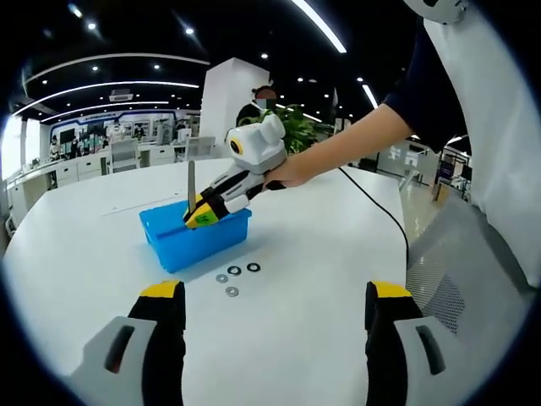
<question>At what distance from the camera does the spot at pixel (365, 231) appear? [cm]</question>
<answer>Estimated at 38.1 cm.</answer>
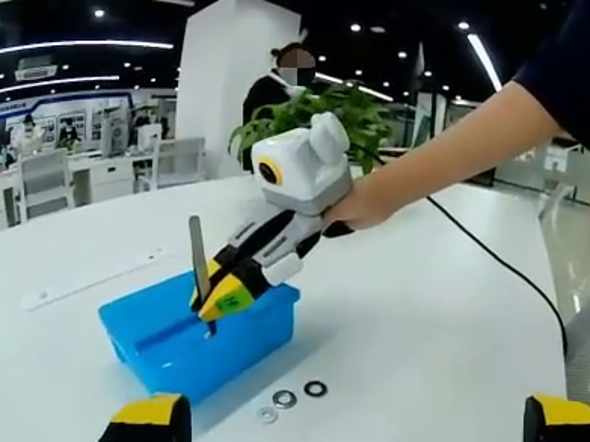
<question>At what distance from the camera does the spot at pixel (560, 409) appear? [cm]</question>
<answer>Estimated at 6.2 cm.</answer>
